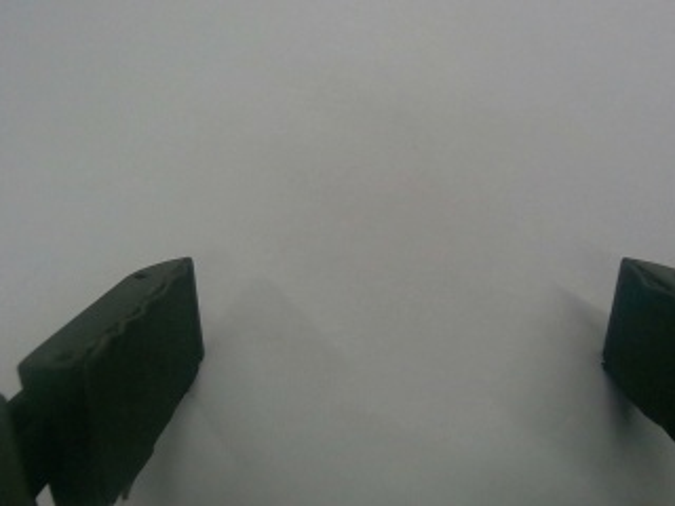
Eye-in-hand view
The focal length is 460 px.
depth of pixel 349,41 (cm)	14.4
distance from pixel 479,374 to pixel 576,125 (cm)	7.7
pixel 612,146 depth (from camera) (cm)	11.9
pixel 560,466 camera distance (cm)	8.5
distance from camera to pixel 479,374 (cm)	9.4
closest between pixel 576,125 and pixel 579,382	pixel 579,382
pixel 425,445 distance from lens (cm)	8.9
